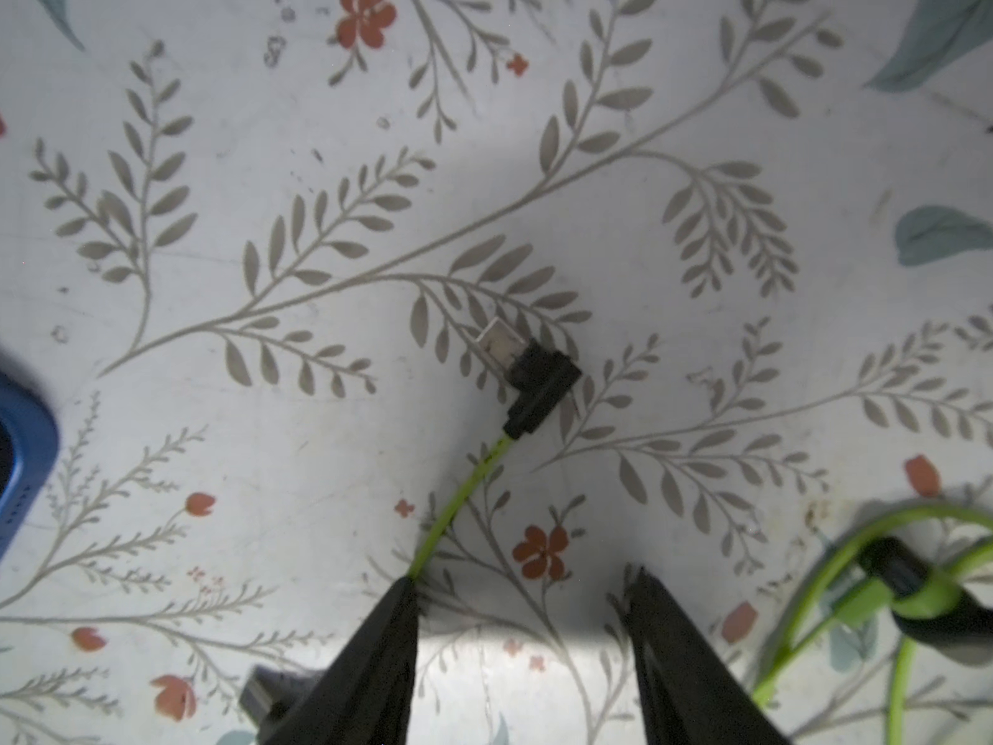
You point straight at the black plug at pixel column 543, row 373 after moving 2mm right and 47mm up.
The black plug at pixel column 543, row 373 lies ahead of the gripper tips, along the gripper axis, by 16mm.
